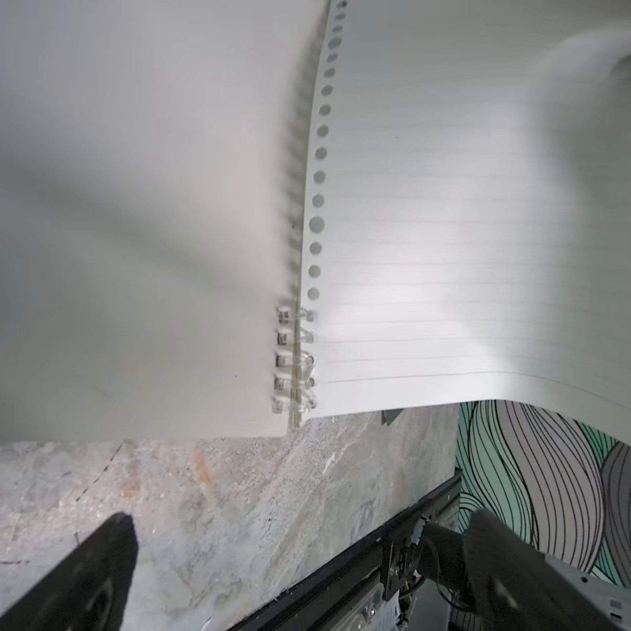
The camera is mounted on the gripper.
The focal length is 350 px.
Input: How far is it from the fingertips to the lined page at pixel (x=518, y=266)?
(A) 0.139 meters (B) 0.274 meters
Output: (A)
